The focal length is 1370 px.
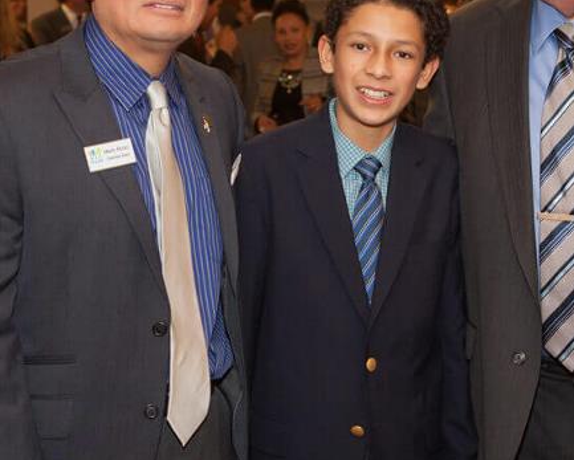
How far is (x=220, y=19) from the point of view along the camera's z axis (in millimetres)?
9836

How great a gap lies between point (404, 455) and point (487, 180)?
0.50 meters

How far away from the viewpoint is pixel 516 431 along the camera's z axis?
2.34 m

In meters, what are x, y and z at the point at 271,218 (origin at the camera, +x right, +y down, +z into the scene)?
(-0.03, -0.02, 2.41)

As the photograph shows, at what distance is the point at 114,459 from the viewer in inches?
86.1

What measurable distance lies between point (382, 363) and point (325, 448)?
18 centimetres

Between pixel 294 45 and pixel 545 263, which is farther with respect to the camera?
pixel 294 45

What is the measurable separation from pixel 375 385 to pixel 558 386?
0.32 m

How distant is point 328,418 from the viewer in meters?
2.39

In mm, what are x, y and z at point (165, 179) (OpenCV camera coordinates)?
(-198, -82, 2244)

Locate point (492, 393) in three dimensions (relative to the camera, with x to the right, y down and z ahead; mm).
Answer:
(354, 281, 2361)

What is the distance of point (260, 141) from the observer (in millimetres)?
2458

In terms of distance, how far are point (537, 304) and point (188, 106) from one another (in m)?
0.69

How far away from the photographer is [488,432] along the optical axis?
2.38 m

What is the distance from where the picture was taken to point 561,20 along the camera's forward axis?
7.85 feet

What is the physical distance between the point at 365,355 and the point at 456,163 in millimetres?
387

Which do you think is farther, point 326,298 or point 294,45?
point 294,45

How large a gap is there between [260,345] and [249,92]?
18.8 ft

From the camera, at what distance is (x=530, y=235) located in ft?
7.54

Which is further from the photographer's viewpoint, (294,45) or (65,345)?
(294,45)

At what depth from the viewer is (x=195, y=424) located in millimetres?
2246
